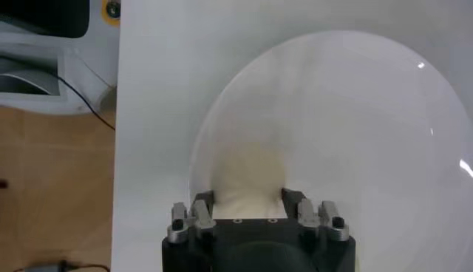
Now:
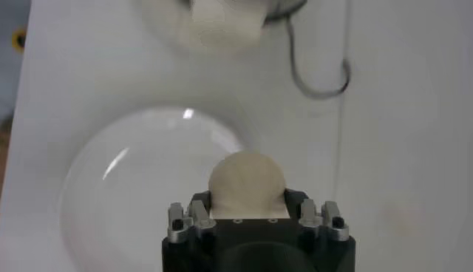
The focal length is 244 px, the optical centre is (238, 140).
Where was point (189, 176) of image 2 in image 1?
[362, 146]
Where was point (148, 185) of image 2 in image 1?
[303, 162]
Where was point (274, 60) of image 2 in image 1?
out of view
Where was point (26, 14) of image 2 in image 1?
out of view
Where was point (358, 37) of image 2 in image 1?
out of view
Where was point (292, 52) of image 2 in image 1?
out of view
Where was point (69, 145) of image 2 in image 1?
[190, 103]
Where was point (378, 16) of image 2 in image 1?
out of view
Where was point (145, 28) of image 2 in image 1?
out of view
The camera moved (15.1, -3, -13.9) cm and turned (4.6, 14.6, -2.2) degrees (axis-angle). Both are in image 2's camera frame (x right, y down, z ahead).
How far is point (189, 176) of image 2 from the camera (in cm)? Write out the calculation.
Match in image 1: (362, 146)
Lens distortion: small
Without the rotation = (362, 146) rotated by (-4.6, -14.6, 2.2) degrees = (291, 168)
Shift in x = 291 - 189 = 102 px
Pixels from centre = 291 - 238 = 53 px
Depth = (focal length * move right - pixels from centre * move ahead) / shift = (244 * 15.1 - 53 * (-13.9)) / 102 = (3684.4 - (-736.7)) / 102 = 4421.1 / 102 = 43.3 cm
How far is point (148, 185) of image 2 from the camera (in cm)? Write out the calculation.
Match in image 1: (303, 162)
Lens distortion: small
Without the rotation = (303, 162) rotated by (-4.6, -14.6, 2.2) degrees = (238, 182)
Shift in x = 238 - 148 = 90 px
Pixels from centre = 238 - 238 = 0 px
Depth = (focal length * move right - pixels from centre * move ahead) / shift = (244 * 15.1 - 0 * (-13.9)) / 90 = (3684.4 - 0) / 90 = 3684.4 / 90 = 40.9 cm
